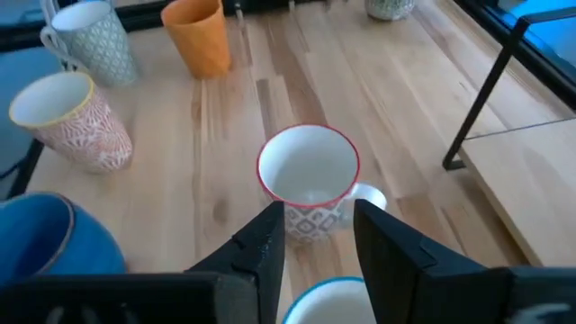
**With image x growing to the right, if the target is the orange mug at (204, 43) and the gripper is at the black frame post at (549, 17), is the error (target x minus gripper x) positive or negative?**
Negative

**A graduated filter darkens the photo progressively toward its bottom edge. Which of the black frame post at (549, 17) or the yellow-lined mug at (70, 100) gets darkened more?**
The yellow-lined mug

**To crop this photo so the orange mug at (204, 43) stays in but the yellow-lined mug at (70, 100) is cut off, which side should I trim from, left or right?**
Left

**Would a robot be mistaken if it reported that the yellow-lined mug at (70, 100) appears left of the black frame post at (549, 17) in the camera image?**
No

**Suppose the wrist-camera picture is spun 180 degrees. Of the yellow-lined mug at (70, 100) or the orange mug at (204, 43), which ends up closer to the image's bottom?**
The orange mug

